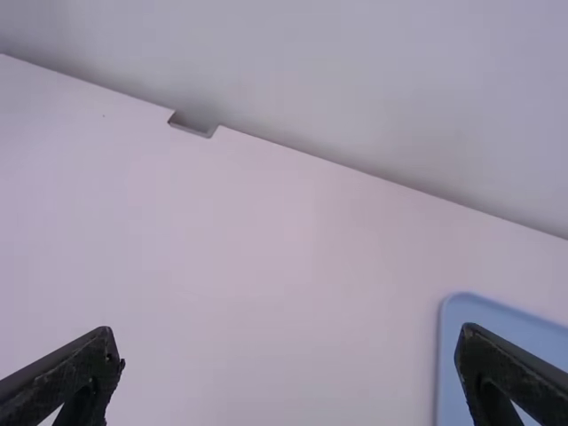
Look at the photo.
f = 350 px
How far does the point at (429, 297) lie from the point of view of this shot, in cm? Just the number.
39.1
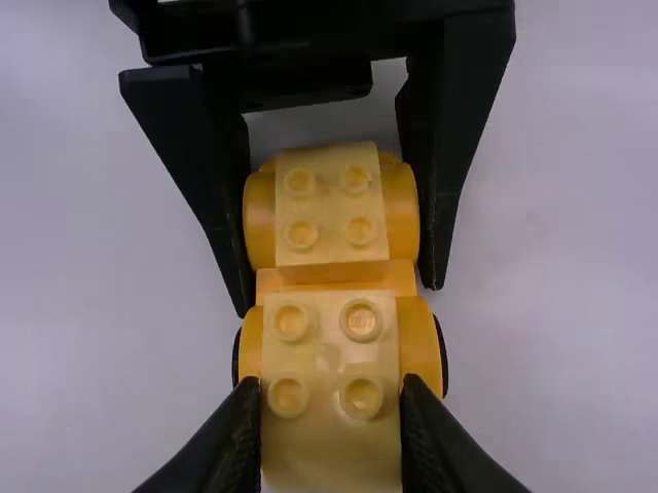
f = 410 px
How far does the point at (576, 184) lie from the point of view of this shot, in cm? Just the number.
15.8
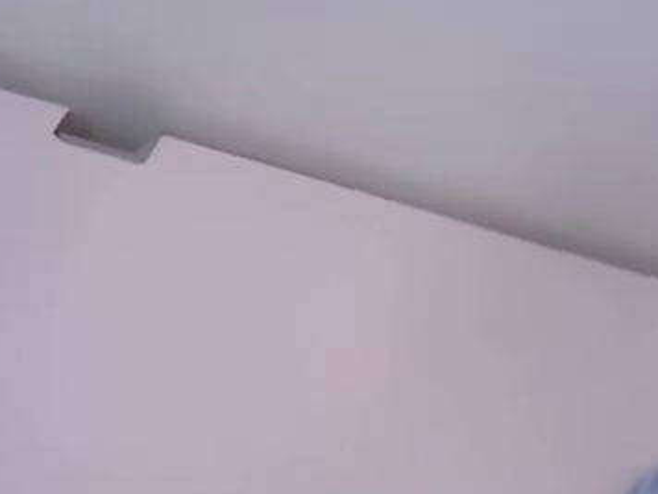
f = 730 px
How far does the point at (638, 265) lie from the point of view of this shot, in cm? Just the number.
50.6
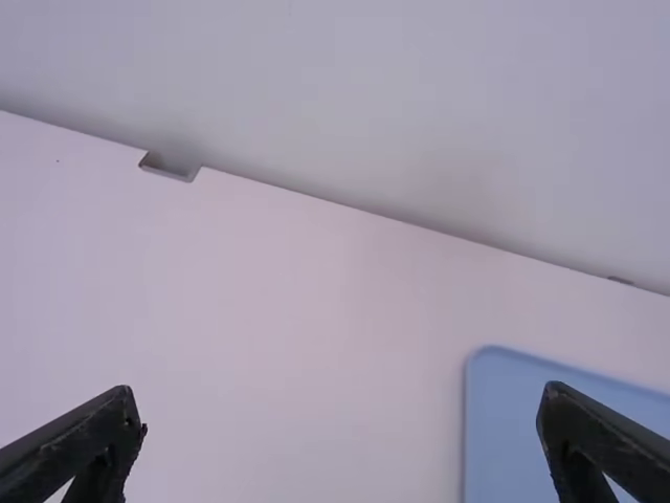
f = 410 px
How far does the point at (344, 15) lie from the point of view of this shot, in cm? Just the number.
35.2
